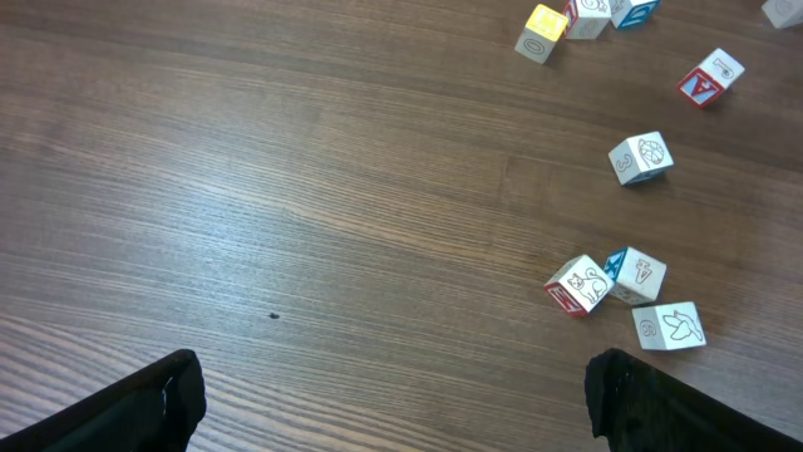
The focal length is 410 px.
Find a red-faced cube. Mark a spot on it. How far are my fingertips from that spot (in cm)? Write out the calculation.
Where the fingertips would meet: pixel (397, 371), depth ≈ 9.5 cm
Red-faced cube: pixel (712, 78), depth ≈ 34.1 cm
Forward = object depth − fingertip depth = 34.1 − 9.5 = 24.6 cm
Right of the fingertips ≈ 26.4 cm
Down from the fingertips ≈ -16.0 cm
Straight-line distance = √(forward² + right² + down²) = √(24.6² + 26.4² + (-16.0)²) = 39.5 cm
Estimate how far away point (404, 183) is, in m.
0.332
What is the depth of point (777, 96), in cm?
37.4
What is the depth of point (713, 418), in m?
0.062
